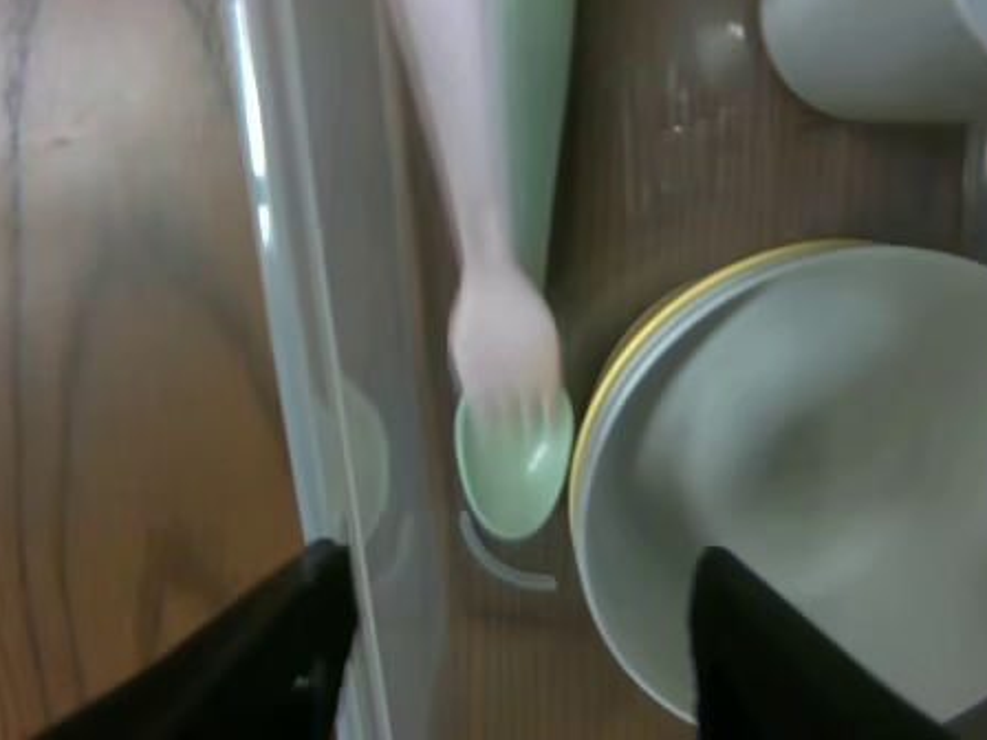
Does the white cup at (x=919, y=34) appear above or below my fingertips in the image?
Above.
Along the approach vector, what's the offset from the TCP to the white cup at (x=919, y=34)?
Approximately 5.9 centimeters.
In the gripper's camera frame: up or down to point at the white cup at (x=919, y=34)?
Up.
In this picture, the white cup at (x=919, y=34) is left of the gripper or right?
Right.
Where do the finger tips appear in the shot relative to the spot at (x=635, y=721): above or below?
Above.
